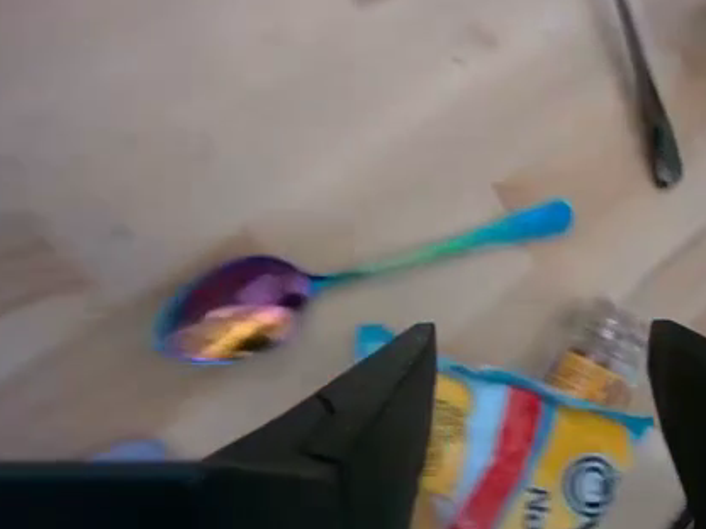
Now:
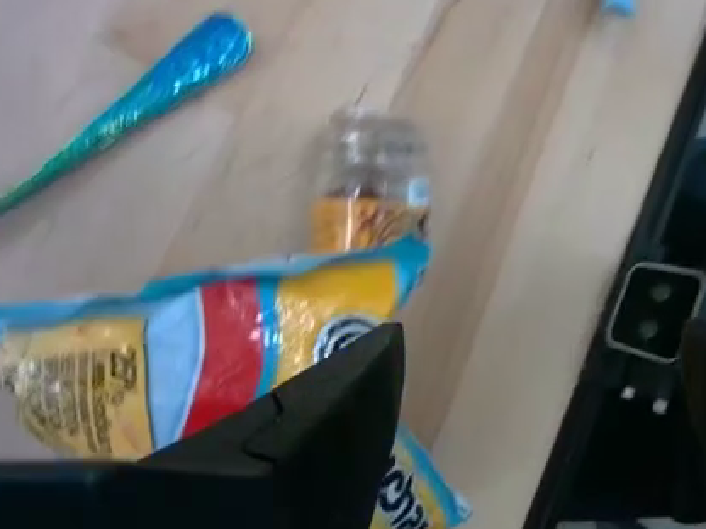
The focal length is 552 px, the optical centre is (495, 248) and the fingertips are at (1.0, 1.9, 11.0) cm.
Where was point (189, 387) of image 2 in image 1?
[489, 454]
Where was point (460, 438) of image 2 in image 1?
out of view
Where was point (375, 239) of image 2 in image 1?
[602, 400]
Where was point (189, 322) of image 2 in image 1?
[497, 407]
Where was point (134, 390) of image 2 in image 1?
[459, 439]
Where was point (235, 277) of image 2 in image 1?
[532, 389]
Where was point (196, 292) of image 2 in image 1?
[504, 387]
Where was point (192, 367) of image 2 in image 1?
[493, 440]
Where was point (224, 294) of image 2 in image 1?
[522, 398]
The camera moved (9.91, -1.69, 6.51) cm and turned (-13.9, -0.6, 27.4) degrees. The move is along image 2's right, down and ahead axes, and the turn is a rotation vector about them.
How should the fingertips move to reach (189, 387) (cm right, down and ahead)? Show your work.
Match in image 1: (489, 454)
Lens distortion: small
With the camera's turn undone = (489, 454) rotated by (13.9, 0.6, -27.4) degrees = (555, 296)
Disparity in x = 555 - 189 = 366 px
Pixels from centre = 555 - 495 = 60 px
Depth = (focal length · move right - pixels from centre · move ahead) / disparity = (552 · 9.91 - 60 · 6.51) / 366 = (5470.32 - 390.6) / 366 = 5079.72 / 366 = 13.9 cm
Right of the camera = (x - centre x) · depth / focal length = (189 - 495) · 13.9 / 552 = -7.7 cm
Down from the camera = (y - centre y) · depth / focal length = (387 - 248) · 13.9 / 552 = 3.5 cm
Offset = (right, down, depth) - fingertips = (-7.7, 3.5, 13.9) - (1.0, 1.9, 11.0) = (-8.7, 1.6, 2.9) cm
Between the fingers? no
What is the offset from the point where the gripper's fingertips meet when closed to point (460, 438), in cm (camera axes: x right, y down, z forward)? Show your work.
Match in image 1: out of view, so can't triangulate
Depth ≈ 24.3 cm
Right of the camera = (x - centre x) · depth / focal length = (460 - 495) · 24.3 / 552 = -1.5 cm
Down from the camera = (y - centre y) · depth / focal length = (438 - 248) · 24.3 / 552 = 8.4 cm
Offset = (right, down, depth) - fingertips = (-1.5, 8.4, 24.3) - (1.0, 1.9, 11.0) = (-2.5, 6.5, 13.3) cm
Between the fingers? no
